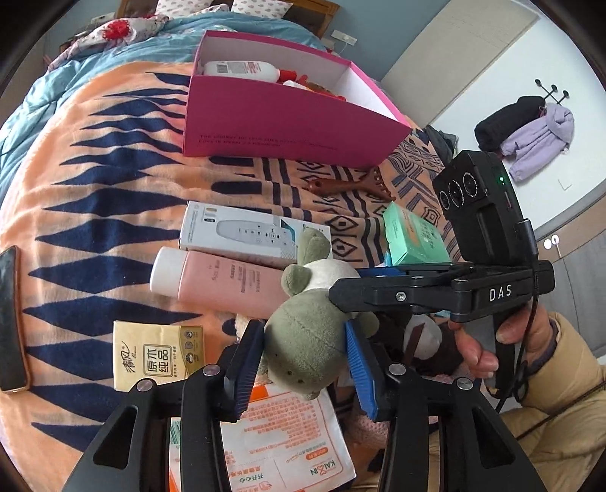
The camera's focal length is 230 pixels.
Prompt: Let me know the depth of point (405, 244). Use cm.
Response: Approximately 24.3 centimeters.

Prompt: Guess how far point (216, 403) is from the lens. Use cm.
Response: Approximately 6.4 centimeters.

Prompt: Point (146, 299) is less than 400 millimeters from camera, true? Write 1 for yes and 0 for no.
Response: 1

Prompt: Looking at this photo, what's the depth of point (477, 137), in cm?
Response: The depth is 106.1 centimeters.

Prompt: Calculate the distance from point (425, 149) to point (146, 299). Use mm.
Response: Best guess: 706 millimeters.

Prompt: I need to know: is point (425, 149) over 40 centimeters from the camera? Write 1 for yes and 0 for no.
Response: 1

